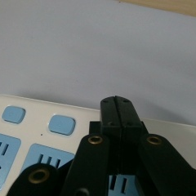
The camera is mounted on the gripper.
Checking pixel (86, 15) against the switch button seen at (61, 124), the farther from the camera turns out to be pixel (86, 15).
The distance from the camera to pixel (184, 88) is 13.6cm.
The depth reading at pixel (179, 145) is 9.5cm.
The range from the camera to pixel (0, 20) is 24.3cm.
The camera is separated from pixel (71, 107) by 12.2cm.
